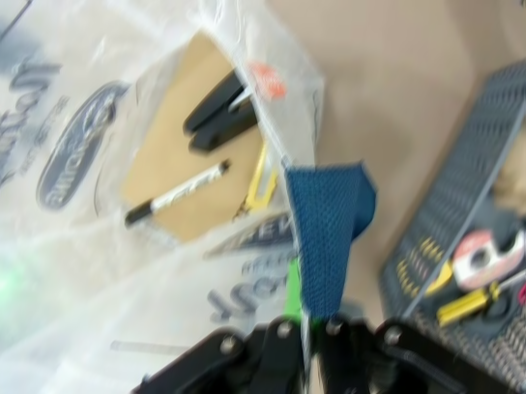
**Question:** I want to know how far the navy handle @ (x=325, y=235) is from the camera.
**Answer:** 10.1 centimetres

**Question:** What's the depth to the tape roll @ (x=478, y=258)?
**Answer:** 32.2 centimetres

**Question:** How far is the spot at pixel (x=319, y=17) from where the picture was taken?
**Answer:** 32.7 centimetres

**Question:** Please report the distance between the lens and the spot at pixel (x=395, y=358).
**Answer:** 8.8 centimetres

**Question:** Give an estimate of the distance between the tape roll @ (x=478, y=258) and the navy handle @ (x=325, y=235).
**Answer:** 31.1 centimetres

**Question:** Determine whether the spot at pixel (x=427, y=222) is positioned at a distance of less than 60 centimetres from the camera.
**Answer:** Yes

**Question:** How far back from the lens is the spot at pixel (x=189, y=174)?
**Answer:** 38.1 centimetres

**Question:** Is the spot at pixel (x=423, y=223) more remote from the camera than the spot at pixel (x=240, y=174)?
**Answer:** No

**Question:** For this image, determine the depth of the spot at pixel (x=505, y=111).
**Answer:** 22.6 centimetres

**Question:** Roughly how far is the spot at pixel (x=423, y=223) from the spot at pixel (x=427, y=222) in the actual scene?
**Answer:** 0.9 centimetres

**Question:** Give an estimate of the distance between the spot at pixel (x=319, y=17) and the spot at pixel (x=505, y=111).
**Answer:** 20.6 centimetres

